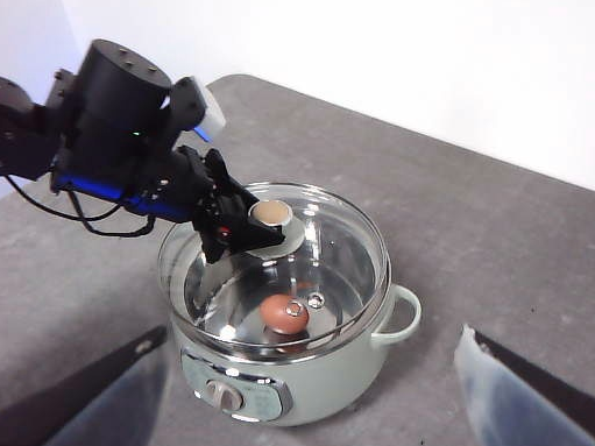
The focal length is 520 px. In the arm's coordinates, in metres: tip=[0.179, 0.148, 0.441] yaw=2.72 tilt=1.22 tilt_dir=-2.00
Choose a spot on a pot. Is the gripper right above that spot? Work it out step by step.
Pot: pixel (317, 386)
Spot straight below the gripper: below the picture
Offset right in the picture ~ 0.009 m
Offset up in the picture ~ 0.200 m
Picture right, in the arm's axes = (cos(yaw), sin(yaw)) = (cos(2.72), sin(2.72)) = (-0.912, 0.409)
Picture up, in the arm's axes = (-sin(yaw), cos(yaw)) = (-0.409, -0.912)
Move = offset right * picture right + offset up * picture up = 0.009 * (-0.912, 0.409) + 0.200 * (-0.409, -0.912) = (-0.090, -0.179) m
New position = tip + move = (0.179, 0.148) + (-0.090, -0.179) = (0.089, -0.031) m
Length of the move = sqrt((-0.090)**2 + (-0.179)**2) = 0.200 m
Lined up (within 0.02 m)? 0.200 >= 0.02, so no
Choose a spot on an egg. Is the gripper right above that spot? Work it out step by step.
Egg: pixel (285, 312)
Spot straight below the gripper: below the picture
Offset right in the picture ~ -0.025 m
Offset up in the picture ~ 0.297 m
Picture right, in the arm's axes = (cos(yaw), sin(yaw)) = (cos(2.72), sin(2.72)) = (-0.912, 0.409)
Picture up, in the arm's axes = (-sin(yaw), cos(yaw)) = (-0.409, -0.912)
Move = offset right * picture right + offset up * picture up = -0.025 * (-0.912, 0.409) + 0.297 * (-0.409, -0.912) = (-0.099, -0.281) m
New position = tip + move = (0.179, 0.148) + (-0.099, -0.281) = (0.080, -0.133) m
Length of the move = sqrt((-0.099)**2 + (-0.281)**2) = 0.298 m
Lined up (within 0.02 m)? 0.298 >= 0.02, so no
